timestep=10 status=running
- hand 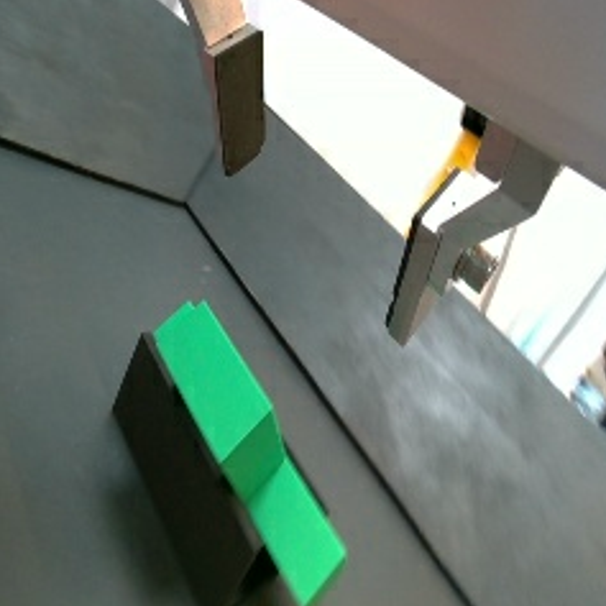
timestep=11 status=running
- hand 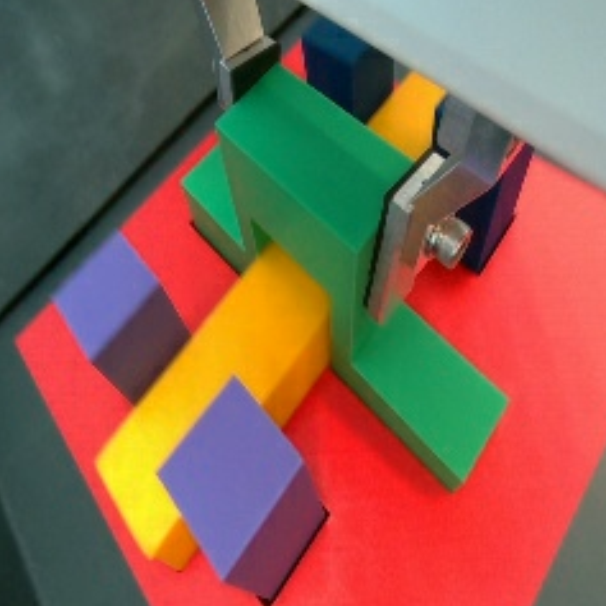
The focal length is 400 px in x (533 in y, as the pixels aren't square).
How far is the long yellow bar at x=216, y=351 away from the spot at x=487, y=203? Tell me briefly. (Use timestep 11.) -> Roughly 0.113 m.
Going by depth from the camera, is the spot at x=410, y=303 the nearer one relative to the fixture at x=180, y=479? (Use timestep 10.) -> Yes.
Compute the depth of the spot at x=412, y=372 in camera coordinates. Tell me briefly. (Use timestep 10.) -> The camera is 0.447 m from the spot at x=412, y=372.
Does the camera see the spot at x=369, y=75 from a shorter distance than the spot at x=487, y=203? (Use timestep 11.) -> No.
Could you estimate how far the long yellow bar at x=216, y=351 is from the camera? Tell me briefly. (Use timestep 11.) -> Somewhere near 0.155 m.
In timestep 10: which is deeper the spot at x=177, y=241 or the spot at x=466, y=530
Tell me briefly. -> I think the spot at x=177, y=241.
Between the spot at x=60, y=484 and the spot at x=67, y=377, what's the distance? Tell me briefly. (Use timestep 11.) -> Looks like 0.069 m.
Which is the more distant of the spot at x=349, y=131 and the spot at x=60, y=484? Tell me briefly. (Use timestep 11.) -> The farther one is the spot at x=60, y=484.
